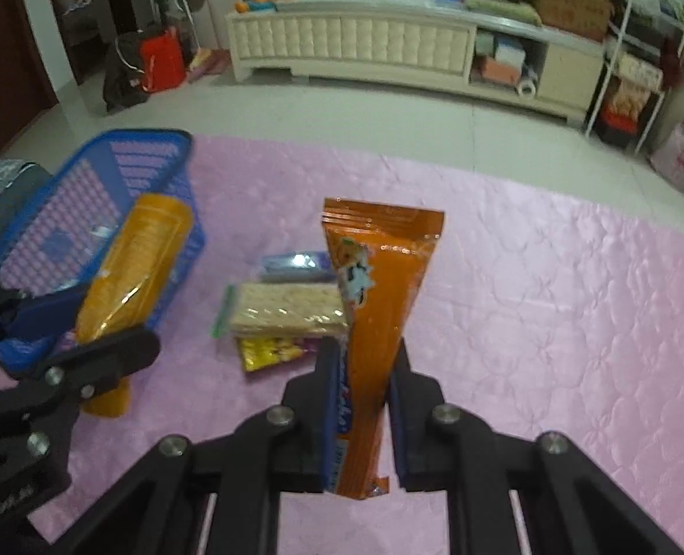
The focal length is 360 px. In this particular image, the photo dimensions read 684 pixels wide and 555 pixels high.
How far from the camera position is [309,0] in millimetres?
1177

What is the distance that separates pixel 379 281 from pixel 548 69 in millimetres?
1574

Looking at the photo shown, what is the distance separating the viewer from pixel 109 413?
0.110 m

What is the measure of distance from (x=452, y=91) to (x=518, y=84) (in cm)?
30.2

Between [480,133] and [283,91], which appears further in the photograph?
[283,91]

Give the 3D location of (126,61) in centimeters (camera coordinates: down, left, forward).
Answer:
(-110.7, 116.3, 135.0)

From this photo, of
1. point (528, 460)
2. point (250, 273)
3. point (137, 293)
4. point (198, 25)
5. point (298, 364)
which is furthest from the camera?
point (198, 25)

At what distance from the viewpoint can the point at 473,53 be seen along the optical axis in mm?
1222

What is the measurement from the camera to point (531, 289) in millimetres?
327

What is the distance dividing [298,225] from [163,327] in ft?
0.600

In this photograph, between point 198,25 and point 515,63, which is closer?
point 515,63

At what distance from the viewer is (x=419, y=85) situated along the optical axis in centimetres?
137.1

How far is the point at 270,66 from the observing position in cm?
146.4

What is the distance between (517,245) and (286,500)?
1.117ft

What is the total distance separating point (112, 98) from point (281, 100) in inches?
40.82

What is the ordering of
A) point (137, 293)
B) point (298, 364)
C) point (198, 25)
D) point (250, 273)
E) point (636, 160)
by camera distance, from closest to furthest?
point (137, 293)
point (298, 364)
point (250, 273)
point (636, 160)
point (198, 25)

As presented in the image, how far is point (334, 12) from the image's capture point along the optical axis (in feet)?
3.847

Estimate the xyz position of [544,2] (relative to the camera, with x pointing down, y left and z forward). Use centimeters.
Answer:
(-109.4, -79.9, 92.1)

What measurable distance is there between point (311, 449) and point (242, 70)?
73.75 inches

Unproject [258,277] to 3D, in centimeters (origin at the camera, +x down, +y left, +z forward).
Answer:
(0.1, 8.4, 34.9)

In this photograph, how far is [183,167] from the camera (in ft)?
0.896

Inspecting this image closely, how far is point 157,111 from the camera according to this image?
4.861 feet

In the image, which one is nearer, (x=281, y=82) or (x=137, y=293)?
(x=137, y=293)
